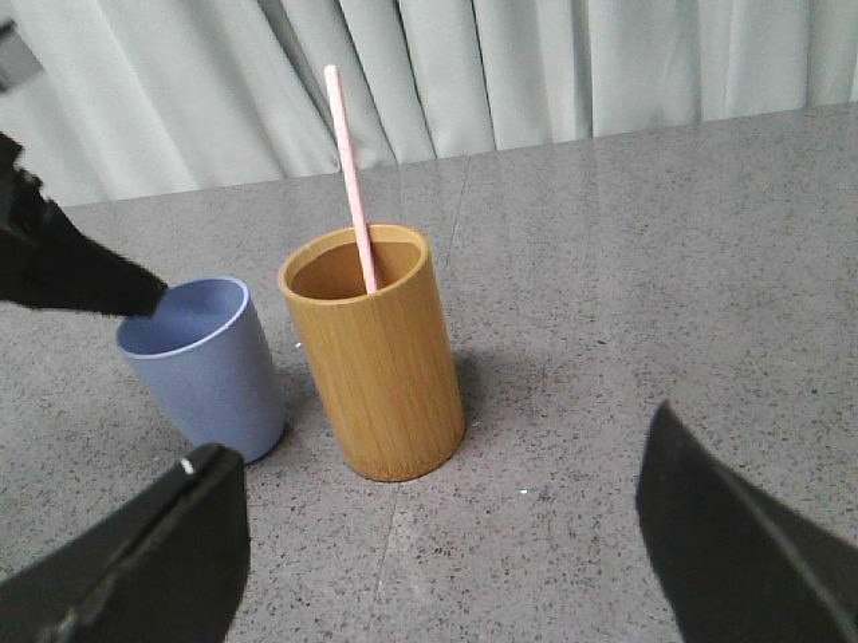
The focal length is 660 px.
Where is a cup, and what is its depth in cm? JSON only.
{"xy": [201, 355], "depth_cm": 35.9}
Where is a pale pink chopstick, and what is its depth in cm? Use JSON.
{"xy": [331, 74], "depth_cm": 36.2}
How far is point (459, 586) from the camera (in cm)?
32.8
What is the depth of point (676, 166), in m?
0.644
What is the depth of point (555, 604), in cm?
31.0
